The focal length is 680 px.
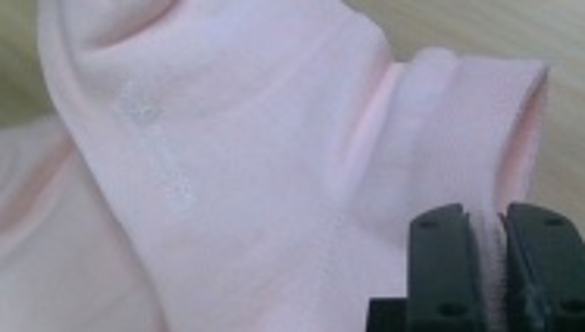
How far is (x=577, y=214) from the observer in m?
0.166

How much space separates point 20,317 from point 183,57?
86mm

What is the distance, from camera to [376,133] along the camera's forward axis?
0.159 metres

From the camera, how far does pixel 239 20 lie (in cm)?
19.8

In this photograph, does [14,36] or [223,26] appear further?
[14,36]

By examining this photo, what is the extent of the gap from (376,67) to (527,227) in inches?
3.54

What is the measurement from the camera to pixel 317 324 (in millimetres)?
123

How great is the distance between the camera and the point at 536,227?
92mm

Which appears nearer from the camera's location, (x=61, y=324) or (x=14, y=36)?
(x=61, y=324)

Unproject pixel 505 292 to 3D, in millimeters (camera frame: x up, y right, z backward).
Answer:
(-18, 30, -92)

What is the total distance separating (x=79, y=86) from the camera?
207 millimetres

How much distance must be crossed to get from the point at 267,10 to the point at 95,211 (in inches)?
3.23

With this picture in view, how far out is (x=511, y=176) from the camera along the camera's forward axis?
120 mm

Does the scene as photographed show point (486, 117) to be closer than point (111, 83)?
Yes

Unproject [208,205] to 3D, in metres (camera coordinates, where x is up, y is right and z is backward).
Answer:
(-0.010, -0.019, -0.171)

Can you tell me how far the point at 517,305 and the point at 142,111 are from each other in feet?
0.440

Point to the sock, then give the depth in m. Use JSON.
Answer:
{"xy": [236, 142], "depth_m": 0.178}

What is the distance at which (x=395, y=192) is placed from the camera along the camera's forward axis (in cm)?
13.2
